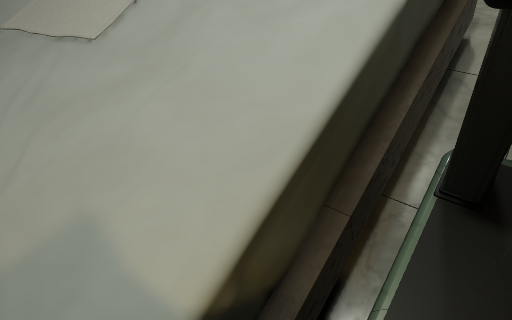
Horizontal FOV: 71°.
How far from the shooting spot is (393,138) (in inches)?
36.48

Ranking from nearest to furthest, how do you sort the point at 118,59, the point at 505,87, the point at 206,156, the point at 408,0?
the point at 505,87
the point at 206,156
the point at 408,0
the point at 118,59

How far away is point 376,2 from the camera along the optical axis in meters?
0.85

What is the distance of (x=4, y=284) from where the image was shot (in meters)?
0.65

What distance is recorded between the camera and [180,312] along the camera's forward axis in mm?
542

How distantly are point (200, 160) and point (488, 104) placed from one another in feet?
1.65

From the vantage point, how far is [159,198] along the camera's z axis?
2.217ft

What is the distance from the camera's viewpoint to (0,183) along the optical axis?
31.95 inches

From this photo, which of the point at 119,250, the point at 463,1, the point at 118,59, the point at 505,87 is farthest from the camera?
the point at 463,1

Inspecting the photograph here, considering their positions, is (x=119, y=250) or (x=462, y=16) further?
(x=462, y=16)

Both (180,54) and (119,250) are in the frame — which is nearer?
(119,250)

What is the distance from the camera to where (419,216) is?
80.8cm

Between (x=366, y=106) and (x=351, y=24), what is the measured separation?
7.85 inches

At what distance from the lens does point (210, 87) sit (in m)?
0.82

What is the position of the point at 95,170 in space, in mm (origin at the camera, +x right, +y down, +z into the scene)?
(-338, 22, 759)

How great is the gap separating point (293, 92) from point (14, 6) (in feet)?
4.12

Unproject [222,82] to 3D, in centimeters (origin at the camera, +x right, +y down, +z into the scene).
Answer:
(-7.6, -17.6, 82.0)

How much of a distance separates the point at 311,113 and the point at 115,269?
0.45 metres

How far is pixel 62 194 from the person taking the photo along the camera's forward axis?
0.74 meters

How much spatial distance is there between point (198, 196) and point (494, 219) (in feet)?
2.04

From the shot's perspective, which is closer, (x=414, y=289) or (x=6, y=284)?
(x=6, y=284)

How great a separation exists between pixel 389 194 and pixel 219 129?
65.2 cm

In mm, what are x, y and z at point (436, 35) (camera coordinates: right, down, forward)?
(549, -379, 1095)
